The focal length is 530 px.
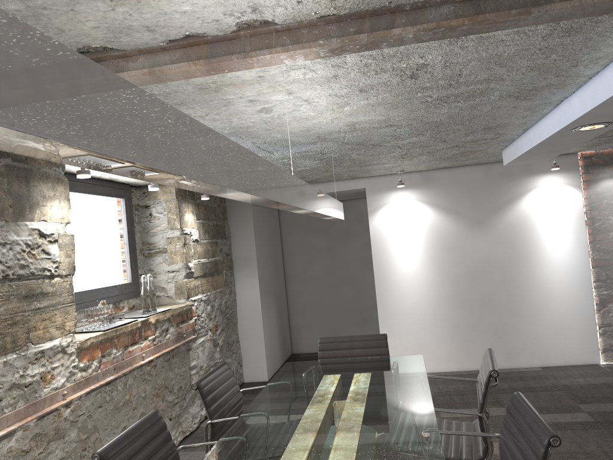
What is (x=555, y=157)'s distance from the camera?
545 centimetres

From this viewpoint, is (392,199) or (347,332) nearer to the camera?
(392,199)

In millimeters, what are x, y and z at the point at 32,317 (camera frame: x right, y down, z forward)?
(-1394, 446, 2701)

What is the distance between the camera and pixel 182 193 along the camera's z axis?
15.8 feet

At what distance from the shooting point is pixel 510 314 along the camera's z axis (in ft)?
18.1

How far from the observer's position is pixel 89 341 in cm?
312

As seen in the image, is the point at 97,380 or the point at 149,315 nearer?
the point at 97,380

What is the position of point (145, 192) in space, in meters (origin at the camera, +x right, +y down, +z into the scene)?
(-1.45, -0.34, 4.76)

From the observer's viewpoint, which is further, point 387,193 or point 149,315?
point 387,193

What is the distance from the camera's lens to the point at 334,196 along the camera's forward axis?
21.2ft

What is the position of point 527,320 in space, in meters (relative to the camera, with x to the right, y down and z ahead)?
(2.28, 0.94, 5.48)

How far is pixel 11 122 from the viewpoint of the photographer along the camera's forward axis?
487 millimetres

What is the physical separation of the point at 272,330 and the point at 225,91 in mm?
4520

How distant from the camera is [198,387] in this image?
2.73 metres

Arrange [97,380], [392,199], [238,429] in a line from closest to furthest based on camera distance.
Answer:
[238,429] → [97,380] → [392,199]

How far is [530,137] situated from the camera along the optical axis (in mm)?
3734

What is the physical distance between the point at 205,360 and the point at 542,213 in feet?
12.1

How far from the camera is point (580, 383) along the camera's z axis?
4787 mm

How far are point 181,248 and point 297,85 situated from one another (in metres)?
2.83

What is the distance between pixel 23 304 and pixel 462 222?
428 cm

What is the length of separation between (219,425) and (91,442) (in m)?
0.86

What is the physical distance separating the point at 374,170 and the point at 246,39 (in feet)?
12.3

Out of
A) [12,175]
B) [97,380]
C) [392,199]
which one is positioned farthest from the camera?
[392,199]
